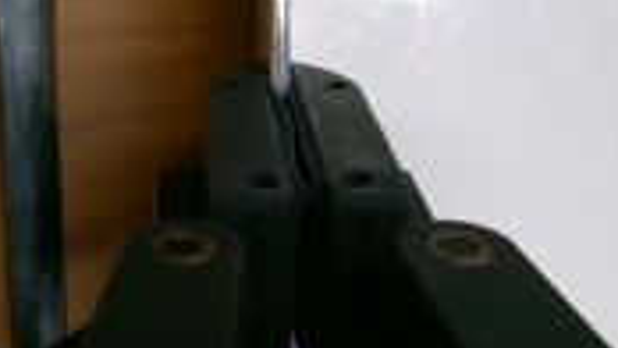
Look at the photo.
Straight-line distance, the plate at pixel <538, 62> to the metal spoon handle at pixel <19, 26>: 10.7 cm.
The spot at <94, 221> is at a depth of 10.4 cm.
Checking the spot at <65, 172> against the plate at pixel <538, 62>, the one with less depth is the spot at <65, 172>.
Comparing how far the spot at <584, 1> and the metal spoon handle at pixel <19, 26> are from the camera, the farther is the spot at <584, 1>.
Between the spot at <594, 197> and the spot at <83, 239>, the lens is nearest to the spot at <83, 239>.
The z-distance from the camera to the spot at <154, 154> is 11.1 cm.
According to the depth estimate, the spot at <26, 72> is 9.9 cm from the camera.
